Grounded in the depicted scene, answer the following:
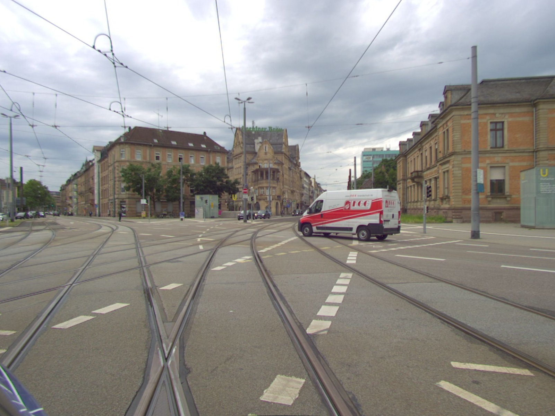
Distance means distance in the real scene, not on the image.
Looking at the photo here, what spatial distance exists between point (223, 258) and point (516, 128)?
32792 millimetres

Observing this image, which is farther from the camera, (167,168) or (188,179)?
(188,179)

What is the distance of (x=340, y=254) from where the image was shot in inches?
427

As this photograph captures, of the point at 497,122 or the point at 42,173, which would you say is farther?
the point at 42,173

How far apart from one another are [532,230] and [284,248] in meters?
16.7

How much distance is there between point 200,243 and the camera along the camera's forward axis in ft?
47.2

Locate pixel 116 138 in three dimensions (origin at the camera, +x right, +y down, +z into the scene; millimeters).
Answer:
(-33706, -14077, 73109)

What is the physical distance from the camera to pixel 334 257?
400 inches

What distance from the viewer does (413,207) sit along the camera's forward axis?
54.4ft

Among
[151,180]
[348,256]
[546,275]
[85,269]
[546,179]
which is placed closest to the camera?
[546,275]

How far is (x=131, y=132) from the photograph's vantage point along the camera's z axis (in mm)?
74884

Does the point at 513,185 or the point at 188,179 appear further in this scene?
the point at 188,179

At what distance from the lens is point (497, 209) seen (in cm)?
3171

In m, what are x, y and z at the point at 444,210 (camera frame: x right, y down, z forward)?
(17.48, 0.25, 36.05)

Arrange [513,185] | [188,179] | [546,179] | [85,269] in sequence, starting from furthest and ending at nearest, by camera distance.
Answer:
[188,179] → [513,185] → [546,179] → [85,269]

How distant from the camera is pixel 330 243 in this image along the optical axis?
13867 millimetres

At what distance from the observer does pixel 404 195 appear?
15.9m

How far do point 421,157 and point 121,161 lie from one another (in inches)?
2294

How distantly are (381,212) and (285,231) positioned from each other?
276 inches

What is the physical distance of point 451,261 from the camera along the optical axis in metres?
9.31

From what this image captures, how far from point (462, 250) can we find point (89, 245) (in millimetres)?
14533

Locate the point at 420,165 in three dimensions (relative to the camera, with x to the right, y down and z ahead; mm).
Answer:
(21030, -6060, 50612)

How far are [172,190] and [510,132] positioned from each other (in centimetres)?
5869
